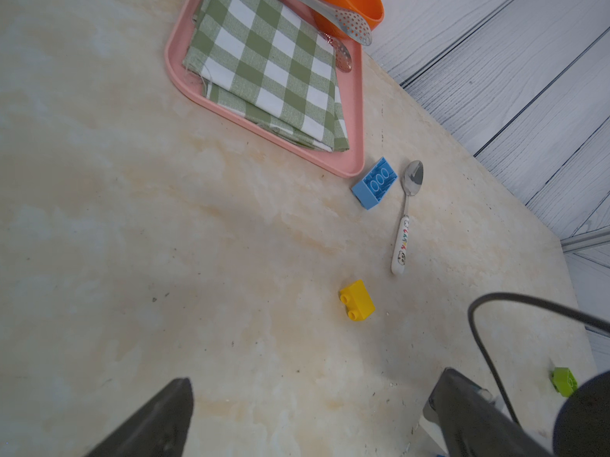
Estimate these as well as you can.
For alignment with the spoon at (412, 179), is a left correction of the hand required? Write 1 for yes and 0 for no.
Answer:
0
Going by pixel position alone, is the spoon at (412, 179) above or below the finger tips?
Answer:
above
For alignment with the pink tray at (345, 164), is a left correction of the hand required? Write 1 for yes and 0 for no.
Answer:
0
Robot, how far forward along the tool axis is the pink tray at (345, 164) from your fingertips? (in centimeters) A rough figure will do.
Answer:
26 cm
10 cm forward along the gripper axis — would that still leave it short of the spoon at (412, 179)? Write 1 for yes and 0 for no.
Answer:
1
